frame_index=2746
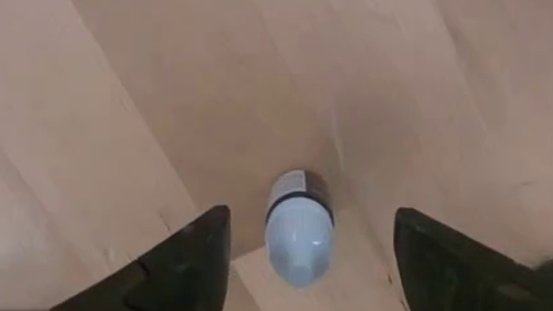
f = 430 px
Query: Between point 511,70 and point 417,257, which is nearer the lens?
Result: Point 417,257
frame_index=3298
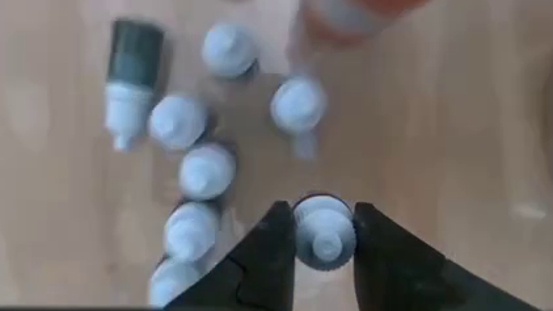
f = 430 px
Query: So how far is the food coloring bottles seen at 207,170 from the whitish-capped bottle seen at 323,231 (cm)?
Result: About 6.4 cm
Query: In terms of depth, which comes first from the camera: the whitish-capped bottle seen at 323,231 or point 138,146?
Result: The whitish-capped bottle seen at 323,231
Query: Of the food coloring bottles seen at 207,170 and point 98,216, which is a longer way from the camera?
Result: Point 98,216
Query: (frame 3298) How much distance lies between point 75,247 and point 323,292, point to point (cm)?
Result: About 11.6 cm
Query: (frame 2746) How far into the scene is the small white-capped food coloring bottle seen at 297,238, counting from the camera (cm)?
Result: About 10.9 cm
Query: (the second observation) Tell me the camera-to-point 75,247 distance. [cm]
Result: About 18.6 cm
